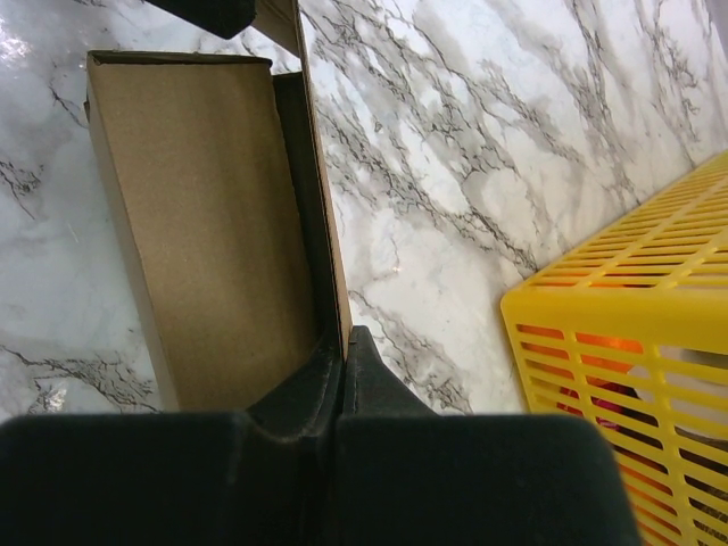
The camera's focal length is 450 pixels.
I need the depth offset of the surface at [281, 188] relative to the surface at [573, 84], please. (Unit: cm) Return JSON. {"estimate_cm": -21.6}
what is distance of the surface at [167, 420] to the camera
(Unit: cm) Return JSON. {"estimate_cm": 3.4}
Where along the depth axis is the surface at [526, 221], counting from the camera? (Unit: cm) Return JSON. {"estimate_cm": 33.7}
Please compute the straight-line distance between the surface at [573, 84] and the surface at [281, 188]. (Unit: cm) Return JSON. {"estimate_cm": 31.7}
